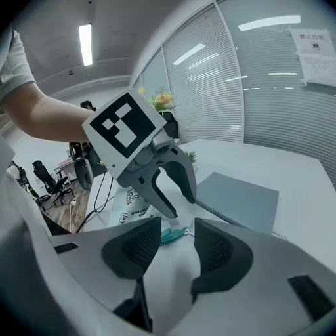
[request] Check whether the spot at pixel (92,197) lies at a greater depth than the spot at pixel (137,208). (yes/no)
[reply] yes
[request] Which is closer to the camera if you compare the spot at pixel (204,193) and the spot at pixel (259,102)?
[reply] spot at pixel (204,193)
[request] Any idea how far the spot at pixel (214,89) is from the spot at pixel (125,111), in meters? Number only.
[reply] 1.129
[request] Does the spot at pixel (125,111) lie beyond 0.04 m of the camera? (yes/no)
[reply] yes
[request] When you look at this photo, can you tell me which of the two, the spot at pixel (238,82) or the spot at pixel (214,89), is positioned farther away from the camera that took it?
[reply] spot at pixel (214,89)
